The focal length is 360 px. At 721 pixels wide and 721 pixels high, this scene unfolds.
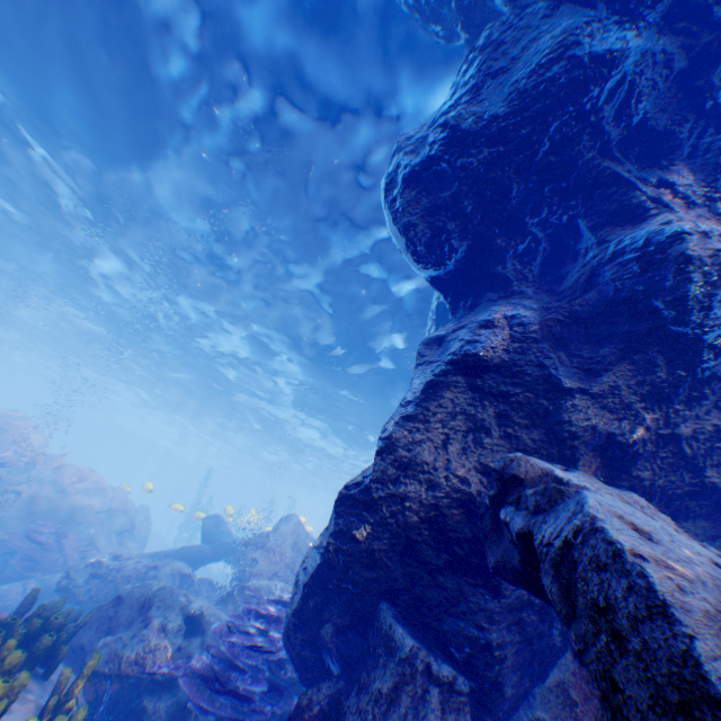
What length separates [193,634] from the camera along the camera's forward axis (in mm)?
6492

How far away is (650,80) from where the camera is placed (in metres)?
4.04

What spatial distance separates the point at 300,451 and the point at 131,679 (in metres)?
32.0

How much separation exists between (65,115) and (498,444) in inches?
594

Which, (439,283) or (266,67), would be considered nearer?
(439,283)

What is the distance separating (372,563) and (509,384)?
256 centimetres

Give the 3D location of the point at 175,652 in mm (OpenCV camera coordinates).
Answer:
(-2998, 4729, 5832)

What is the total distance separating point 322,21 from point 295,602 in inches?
399

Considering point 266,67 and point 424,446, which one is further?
point 266,67

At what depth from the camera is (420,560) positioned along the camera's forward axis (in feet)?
12.9

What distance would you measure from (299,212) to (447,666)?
1117 centimetres

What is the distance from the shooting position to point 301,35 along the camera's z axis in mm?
7395

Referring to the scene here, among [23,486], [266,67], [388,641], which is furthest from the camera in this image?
[23,486]

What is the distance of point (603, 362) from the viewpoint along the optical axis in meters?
3.94

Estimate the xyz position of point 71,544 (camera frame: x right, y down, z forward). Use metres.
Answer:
(-10.06, 6.41, 12.55)

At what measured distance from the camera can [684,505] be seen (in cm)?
395

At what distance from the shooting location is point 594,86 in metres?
3.97

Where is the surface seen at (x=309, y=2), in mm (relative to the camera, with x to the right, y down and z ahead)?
(-984, -6864, 6918)

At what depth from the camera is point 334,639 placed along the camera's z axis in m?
4.41

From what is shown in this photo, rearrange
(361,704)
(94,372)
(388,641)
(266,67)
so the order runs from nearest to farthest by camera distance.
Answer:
1. (361,704)
2. (388,641)
3. (266,67)
4. (94,372)

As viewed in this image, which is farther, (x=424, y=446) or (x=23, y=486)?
(x=23, y=486)

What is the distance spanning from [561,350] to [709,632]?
3.50 metres

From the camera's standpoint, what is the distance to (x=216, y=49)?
319 inches
